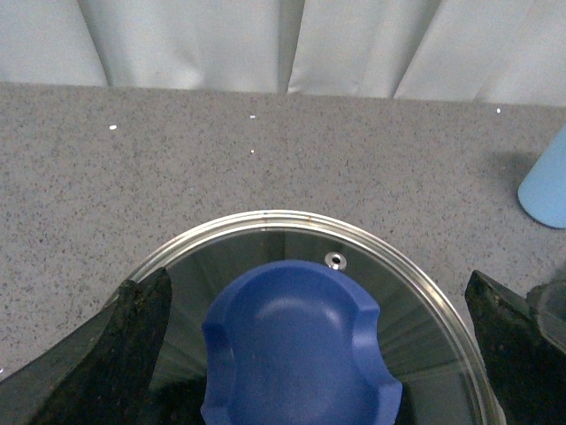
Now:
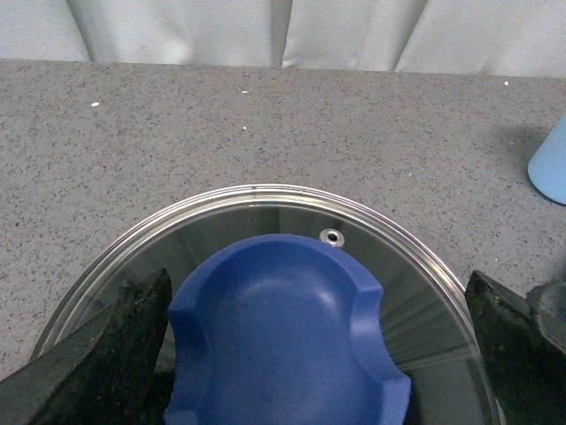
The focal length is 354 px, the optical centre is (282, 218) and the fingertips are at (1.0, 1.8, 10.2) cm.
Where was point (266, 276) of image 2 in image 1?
[281, 297]
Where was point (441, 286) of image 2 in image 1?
[433, 305]
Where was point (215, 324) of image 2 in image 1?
[240, 337]
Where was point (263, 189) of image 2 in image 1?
[273, 215]
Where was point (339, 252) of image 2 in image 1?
[342, 276]
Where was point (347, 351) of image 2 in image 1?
[349, 361]
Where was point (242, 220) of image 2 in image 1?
[254, 242]
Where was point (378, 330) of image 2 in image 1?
[376, 344]
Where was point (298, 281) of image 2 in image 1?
[308, 301]
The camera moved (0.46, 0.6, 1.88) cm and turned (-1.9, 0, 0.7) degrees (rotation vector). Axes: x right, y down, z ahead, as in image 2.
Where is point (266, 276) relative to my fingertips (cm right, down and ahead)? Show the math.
In image 1: (281, 297)
Lens distortion: small
Corrected for the turn = (281, 297) rotated by (1.9, 0, -0.7) degrees = (282, 285)
Shift in x = 282 - 266 = 16 px
Pixels from centre = 282 - 282 = 0 px
Depth = (focal length · move right - pixels from centre · move ahead) / shift = (354 · 0.46 - 0 · 1.88) / 16 = (162.84 - 0) / 16 = 162.84 / 16 = 10.2 cm
Right of the camera = (x - centre x) · depth / focal length = (266 - 282) · 10.2 / 354 = -0.5 cm
Down from the camera = (y - centre y) · depth / focal length = (276 - 218) · 10.2 / 354 = 1.7 cm
Offset = (right, down, depth) - fingertips = (-0.5, 1.7, 10.2) - (1.0, 1.8, 10.2) = (-1.5, -0.1, 0.0) cm
Is that point where the fingertips would close? yes
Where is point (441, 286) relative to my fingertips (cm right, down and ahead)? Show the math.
In image 1: (433, 305)
Lens distortion: small
Corrected for the turn = (433, 305) rotated by (1.9, 0, -0.7) degrees = (433, 291)
Shift in x = 433 - 441 = -8 px, too small to triangulate
Depth ≈ 14.0 cm
Right of the camera = (x - centre x) · depth / focal length = (441 - 282) · 14.0 / 354 = 6.3 cm
Down from the camera = (y - centre y) · depth / focal length = (286 - 218) · 14.0 / 354 = 2.7 cm
Offset = (right, down, depth) - fingertips = (6.3, 2.7, 14.0) - (1.0, 1.8, 10.2) = (5.3, 0.9, 3.8) cm
Is that point where the fingertips would close? no
